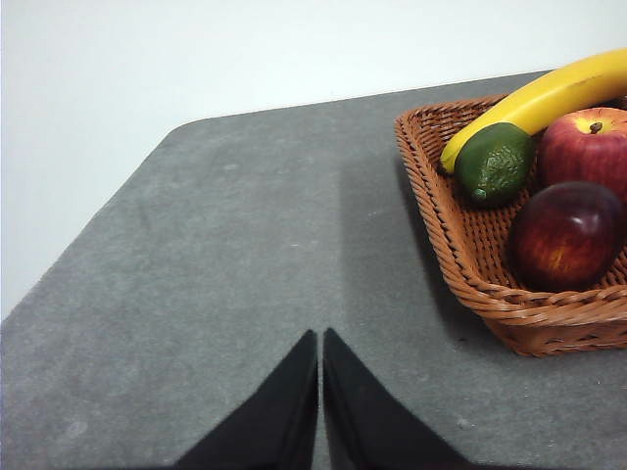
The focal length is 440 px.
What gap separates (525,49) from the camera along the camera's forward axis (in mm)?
659

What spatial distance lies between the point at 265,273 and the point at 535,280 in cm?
18.9

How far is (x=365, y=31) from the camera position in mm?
644

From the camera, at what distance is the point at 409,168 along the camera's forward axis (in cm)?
33.4

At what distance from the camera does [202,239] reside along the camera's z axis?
40.3 cm

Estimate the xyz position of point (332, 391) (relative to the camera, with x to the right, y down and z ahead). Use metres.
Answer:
(0.003, 0.034, 0.098)

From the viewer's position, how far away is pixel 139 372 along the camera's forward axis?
0.281 meters

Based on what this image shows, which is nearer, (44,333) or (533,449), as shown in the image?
(533,449)

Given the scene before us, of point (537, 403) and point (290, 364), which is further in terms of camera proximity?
point (537, 403)

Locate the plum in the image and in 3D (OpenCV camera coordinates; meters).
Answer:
[564,235], at (0.134, 0.000, 0.245)

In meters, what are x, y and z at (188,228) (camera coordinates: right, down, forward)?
(-0.125, -0.006, 0.423)

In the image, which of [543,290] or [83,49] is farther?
[83,49]

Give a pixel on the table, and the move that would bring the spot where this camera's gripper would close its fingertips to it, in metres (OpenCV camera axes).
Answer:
[215, 264], offset (-0.088, -0.005, 0.244)

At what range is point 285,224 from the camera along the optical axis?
40.4cm

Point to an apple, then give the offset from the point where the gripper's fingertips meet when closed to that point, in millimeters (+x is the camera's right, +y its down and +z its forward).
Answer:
(586,152), offset (174, -85, 172)

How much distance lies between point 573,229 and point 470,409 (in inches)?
4.39

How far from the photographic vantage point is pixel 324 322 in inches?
11.57

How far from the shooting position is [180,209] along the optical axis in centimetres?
46.1

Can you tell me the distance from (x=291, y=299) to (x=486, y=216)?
165 mm

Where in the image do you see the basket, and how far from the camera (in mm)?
[460,255], 234 mm

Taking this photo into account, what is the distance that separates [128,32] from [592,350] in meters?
0.694
